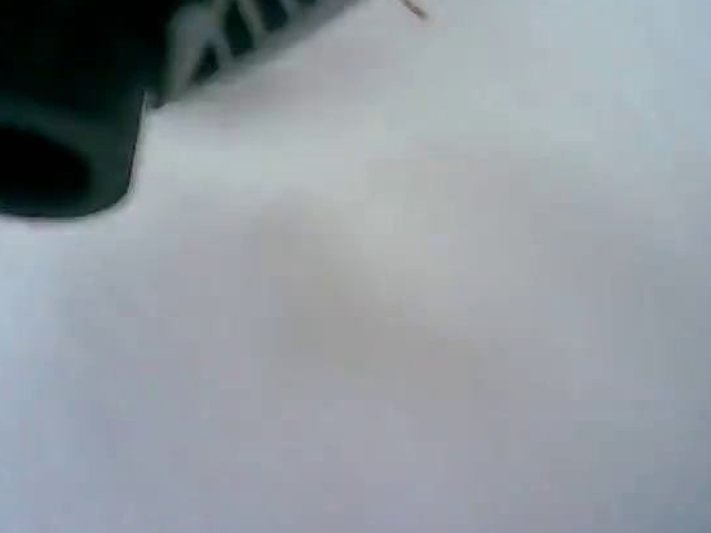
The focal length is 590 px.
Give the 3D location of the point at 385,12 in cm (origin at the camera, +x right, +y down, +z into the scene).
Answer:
(0.4, -3.4, 8.0)

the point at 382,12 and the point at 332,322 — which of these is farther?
the point at 382,12

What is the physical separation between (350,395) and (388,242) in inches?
0.68

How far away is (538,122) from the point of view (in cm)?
7.6

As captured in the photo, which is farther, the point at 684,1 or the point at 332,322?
the point at 684,1

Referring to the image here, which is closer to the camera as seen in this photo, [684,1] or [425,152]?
[425,152]

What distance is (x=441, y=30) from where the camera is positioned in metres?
0.081

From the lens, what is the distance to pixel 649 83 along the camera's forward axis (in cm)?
8.5

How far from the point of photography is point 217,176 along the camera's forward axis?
0.061 m

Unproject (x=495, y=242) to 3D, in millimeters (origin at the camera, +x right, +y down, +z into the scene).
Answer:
(15, -3, 65)

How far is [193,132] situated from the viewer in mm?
63

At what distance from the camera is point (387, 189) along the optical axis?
0.065 meters

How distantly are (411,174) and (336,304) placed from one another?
2.0 cm

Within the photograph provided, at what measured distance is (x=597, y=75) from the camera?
3.28 inches

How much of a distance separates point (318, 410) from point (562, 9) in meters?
0.073

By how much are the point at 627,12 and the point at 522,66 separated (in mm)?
26

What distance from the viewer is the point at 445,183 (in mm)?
68

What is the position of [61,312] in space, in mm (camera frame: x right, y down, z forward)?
(-26, 4, 50)

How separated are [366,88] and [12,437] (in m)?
0.053

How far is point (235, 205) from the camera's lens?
59 millimetres
